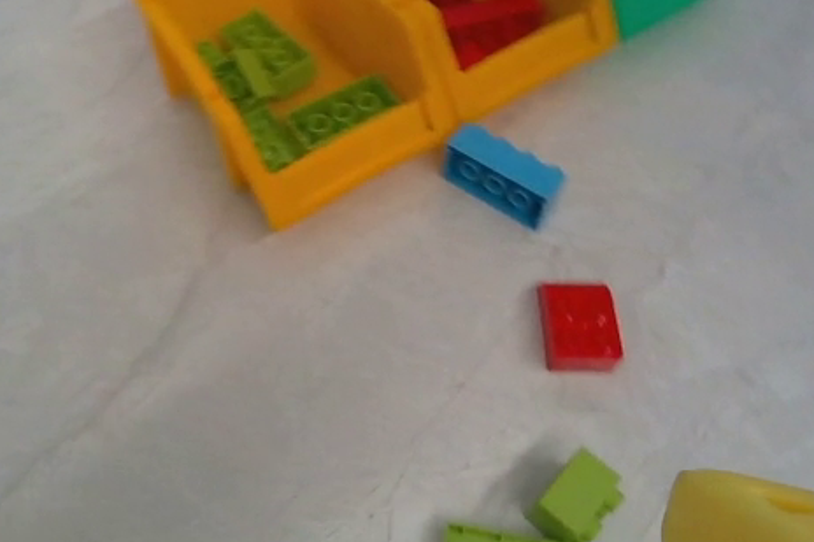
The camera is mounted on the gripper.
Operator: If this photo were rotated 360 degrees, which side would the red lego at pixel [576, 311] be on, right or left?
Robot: Right
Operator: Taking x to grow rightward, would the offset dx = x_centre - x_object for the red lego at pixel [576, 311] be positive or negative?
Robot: Negative
